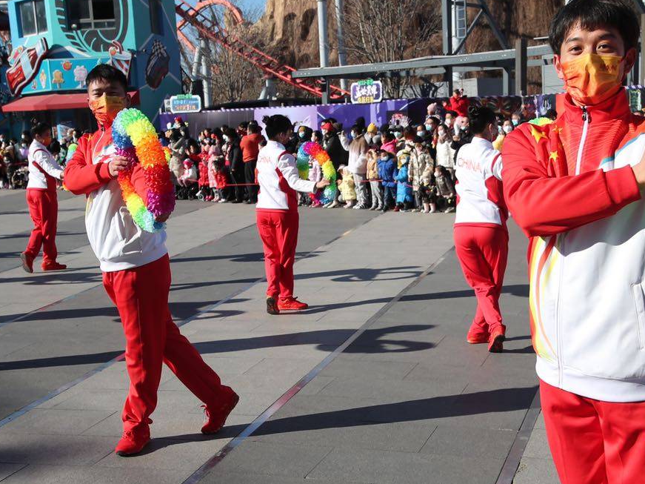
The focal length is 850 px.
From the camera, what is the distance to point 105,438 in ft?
17.0

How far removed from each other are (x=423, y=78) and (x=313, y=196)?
26.4m

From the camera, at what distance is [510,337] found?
271 inches

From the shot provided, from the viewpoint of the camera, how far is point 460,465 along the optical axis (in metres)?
4.40

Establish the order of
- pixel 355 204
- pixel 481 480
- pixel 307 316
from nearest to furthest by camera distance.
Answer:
pixel 481 480 → pixel 307 316 → pixel 355 204

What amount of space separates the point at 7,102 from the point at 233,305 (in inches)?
1408

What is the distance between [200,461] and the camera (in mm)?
4707

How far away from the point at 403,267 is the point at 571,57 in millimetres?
7819

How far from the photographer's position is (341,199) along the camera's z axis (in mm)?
17088

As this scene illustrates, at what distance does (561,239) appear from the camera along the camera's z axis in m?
2.50

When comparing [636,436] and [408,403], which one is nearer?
[636,436]

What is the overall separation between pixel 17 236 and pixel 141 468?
422 inches

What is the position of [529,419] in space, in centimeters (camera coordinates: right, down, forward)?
(125, 107, 500)

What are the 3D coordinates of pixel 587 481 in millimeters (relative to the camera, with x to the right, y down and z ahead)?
(821, 740, 2540)

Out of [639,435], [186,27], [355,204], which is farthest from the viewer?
[186,27]

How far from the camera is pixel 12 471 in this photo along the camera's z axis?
188 inches

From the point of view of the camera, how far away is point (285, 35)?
61717mm

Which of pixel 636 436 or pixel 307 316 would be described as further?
pixel 307 316

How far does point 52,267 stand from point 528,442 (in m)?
7.78

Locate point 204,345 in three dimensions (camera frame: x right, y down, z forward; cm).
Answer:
(-98, 88, 725)

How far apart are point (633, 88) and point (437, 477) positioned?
13512 mm

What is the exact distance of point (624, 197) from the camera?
220cm
